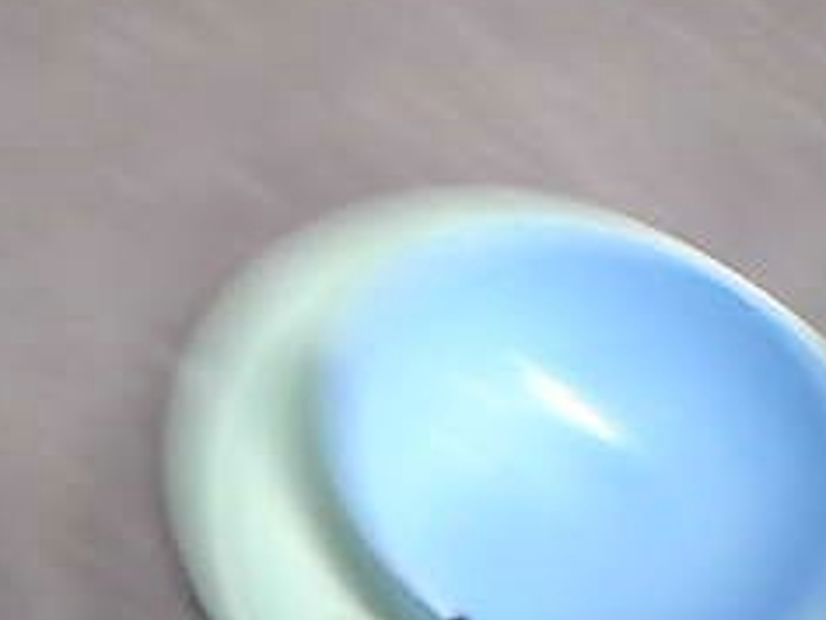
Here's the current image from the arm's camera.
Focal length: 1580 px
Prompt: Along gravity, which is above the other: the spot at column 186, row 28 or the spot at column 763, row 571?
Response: the spot at column 763, row 571

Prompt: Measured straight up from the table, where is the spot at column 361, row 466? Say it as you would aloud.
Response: two centimetres

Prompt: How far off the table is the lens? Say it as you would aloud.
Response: thirty-eight centimetres

